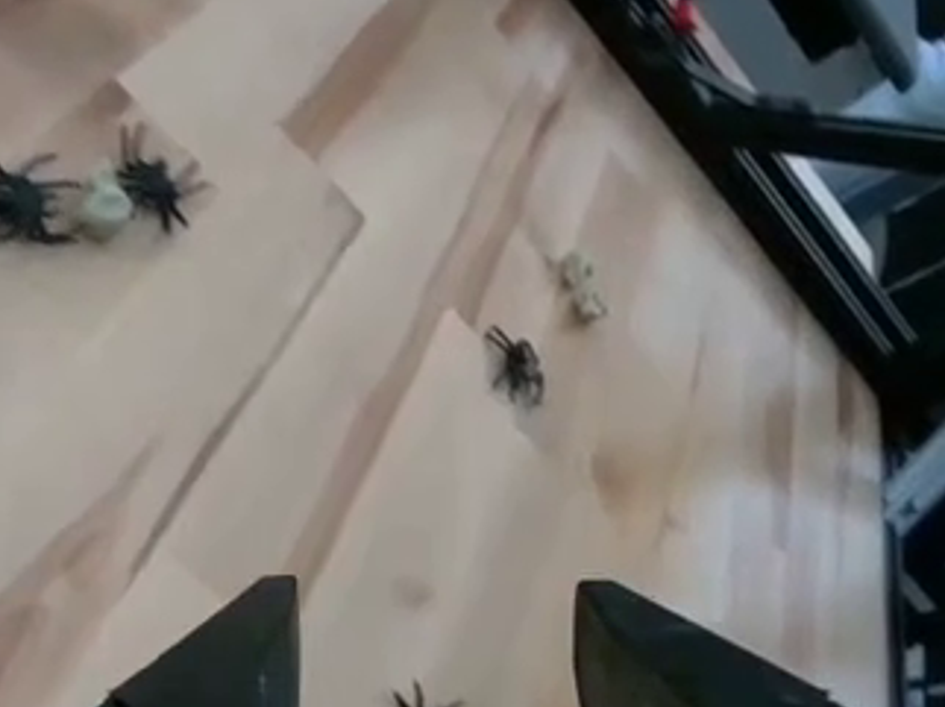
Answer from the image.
Does the pale trinket at (585,283) lie left or right of the jaws? Right
How far is the pale trinket at (585,283) in front of your fingers, counting only the gripper's forward direction? 32.2 cm
